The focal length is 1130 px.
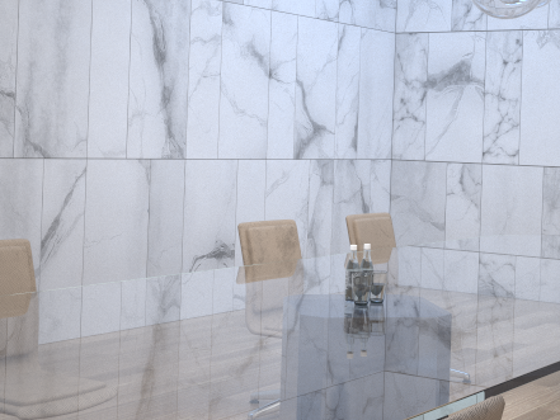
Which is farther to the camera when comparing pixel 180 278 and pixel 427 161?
pixel 427 161

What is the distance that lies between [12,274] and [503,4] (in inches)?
89.3

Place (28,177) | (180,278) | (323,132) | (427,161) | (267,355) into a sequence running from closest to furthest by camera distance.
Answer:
(267,355), (180,278), (28,177), (323,132), (427,161)

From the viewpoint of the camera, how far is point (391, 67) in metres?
10.9

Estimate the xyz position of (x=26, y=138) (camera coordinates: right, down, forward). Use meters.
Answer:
(-1.63, -0.47, 7.43)

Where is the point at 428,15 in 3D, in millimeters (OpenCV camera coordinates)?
(1435, -1879, 10735)

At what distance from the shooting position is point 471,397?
276 cm

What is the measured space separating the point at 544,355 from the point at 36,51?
16.4 ft

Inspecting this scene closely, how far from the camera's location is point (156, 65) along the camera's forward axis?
834cm

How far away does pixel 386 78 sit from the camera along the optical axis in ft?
35.7

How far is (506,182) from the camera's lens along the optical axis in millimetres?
10303

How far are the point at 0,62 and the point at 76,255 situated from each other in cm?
144

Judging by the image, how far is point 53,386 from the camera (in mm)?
2795

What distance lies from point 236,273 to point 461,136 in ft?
19.4

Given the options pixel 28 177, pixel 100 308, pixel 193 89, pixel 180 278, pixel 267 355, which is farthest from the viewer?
pixel 193 89

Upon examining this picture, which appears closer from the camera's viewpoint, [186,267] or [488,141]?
[186,267]

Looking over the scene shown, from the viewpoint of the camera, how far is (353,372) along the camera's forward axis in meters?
3.01

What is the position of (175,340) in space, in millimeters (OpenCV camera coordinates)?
(-305, 385, 3418)

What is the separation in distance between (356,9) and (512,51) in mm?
1504

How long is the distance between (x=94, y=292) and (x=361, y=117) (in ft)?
21.2

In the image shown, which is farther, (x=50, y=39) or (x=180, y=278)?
(x=50, y=39)

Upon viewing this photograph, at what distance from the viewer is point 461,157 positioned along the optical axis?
1058 centimetres

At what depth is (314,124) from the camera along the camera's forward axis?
9967 mm
